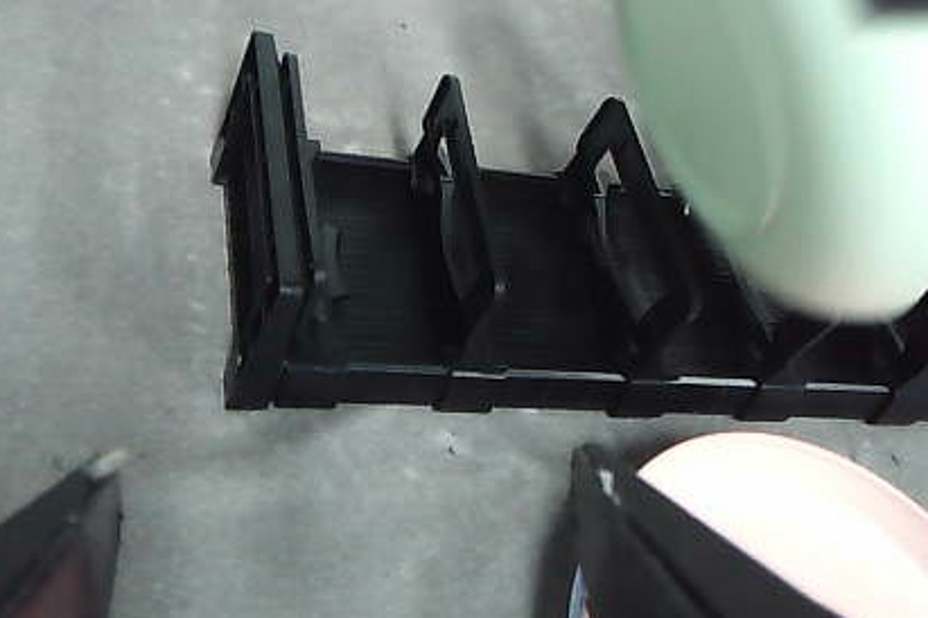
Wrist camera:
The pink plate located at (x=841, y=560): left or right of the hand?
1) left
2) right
2
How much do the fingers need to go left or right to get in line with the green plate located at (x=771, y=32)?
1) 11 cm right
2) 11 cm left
1
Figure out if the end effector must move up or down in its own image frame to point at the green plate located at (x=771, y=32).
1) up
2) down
1
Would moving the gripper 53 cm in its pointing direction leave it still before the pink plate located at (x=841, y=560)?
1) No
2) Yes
1
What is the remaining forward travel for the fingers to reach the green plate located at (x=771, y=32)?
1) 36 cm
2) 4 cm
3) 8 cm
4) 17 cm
4
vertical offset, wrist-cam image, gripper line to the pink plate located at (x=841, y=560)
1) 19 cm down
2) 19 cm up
1
